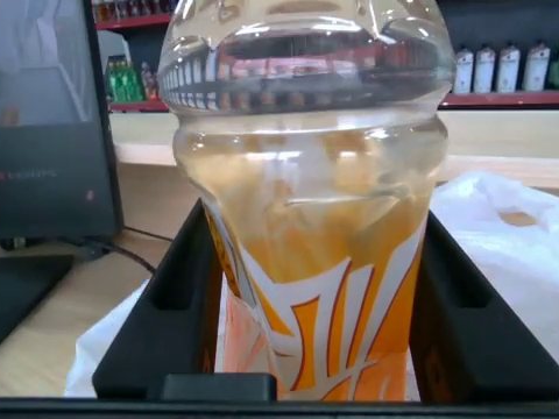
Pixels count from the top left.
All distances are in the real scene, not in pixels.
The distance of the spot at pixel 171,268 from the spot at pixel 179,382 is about three centimetres.
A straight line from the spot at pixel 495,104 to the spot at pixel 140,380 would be one hundred seventy-six centimetres long.
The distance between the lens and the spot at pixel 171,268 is nine centimetres.
